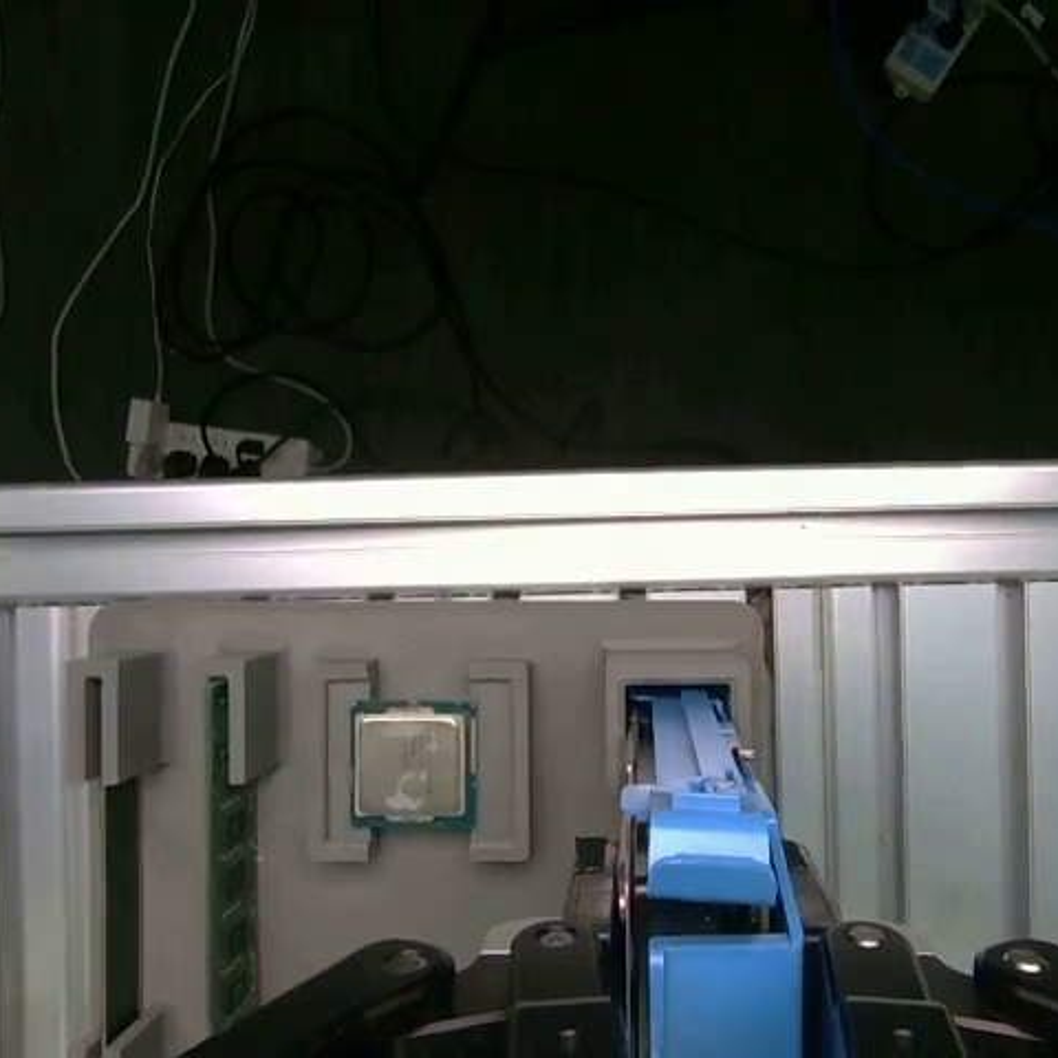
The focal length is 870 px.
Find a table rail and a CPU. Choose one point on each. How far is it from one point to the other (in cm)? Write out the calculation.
Table rail: at (646, 532), depth ≈ 28.0 cm
CPU: at (408, 763), depth ≈ 25.9 cm
Gap in the image plane ≈ 9.9 cm
Depth gap = 28.0 − 25.9 = 2.1 cm
Total distance = √(gap in the image plane² + depth gap²) = √(9.9² + 2.1²) = 10.1 cm
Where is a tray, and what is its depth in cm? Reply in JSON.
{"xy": [560, 664], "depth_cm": 27.1}
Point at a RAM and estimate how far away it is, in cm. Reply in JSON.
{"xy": [219, 838], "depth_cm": 25.2}
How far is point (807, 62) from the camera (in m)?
1.13
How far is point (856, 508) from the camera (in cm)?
28.0
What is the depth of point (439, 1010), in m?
0.11
